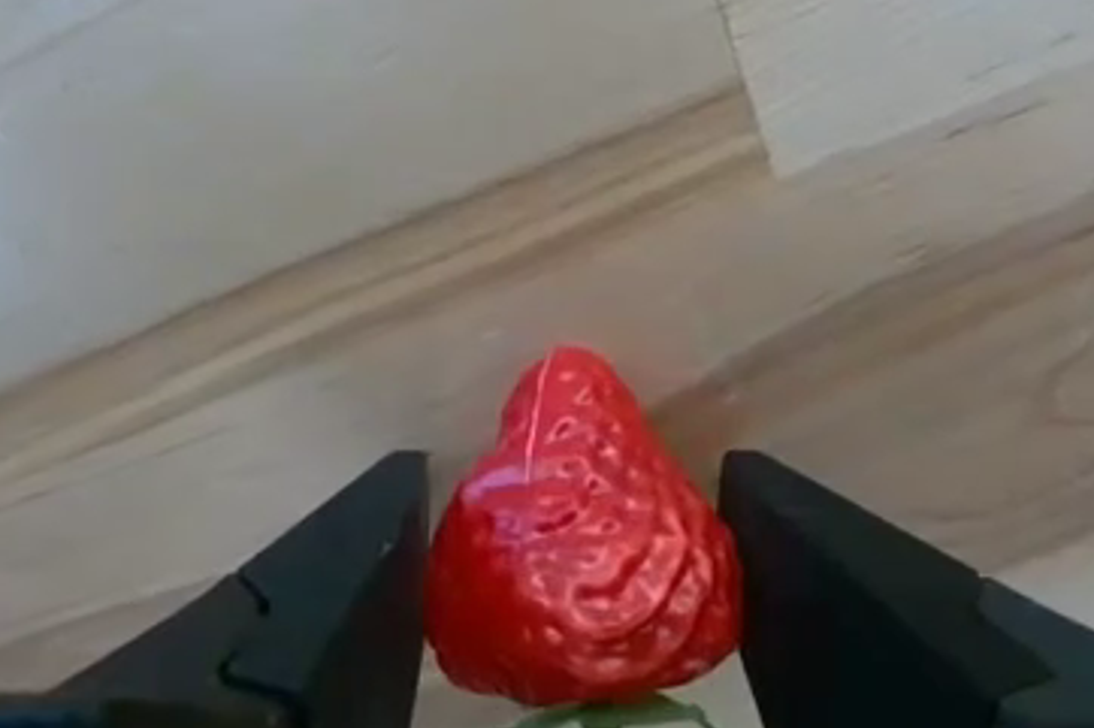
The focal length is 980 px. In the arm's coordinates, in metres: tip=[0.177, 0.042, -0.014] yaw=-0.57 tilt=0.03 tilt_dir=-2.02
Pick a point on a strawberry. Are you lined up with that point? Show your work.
Strawberry: at (584, 539)
Spot straight below the gripper: (593, 502)
Offset right in the image ≈ -0.002 m
Offset up in the image ≈ 0.007 m, ignoring height (the point only appears below the landing spot because of the viewpoint)
Image right, in the arm's axes = (cos(yaw), sin(yaw)) = (cos(-0.57), sin(-0.57)) = (0.842, -0.540)
Image up, in the arm's axes = (-sin(yaw), cos(yaw)) = (0.540, 0.842)
Move = offset right * image right + offset up * image up = -0.002 * (0.842, -0.540) + 0.007 * (0.540, 0.842) = (0.002, 0.007) m
Goal = tip + move = (0.177, 0.042) + (0.002, 0.007) = (0.179, 0.049) m
Length of the move = sqrt(0.002^2 + 0.007^2) = 0.007 m
Lined up (within 0.02 m)? 0.007 < 0.02, so yes
